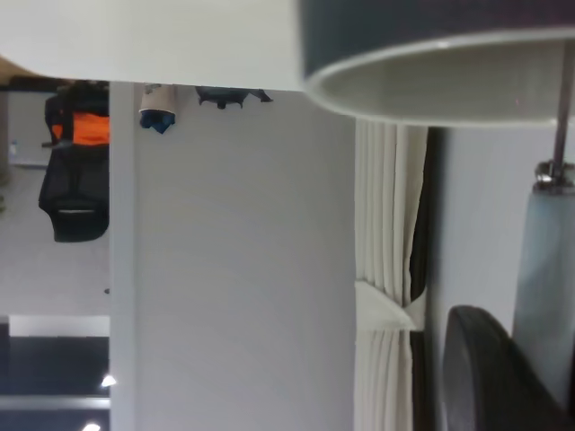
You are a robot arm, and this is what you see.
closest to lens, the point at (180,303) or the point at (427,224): the point at (427,224)
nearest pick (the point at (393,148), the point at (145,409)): the point at (393,148)
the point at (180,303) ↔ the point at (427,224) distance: 0.7 m
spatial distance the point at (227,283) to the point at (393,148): 0.6 m
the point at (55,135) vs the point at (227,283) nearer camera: the point at (227,283)
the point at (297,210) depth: 1.4 m
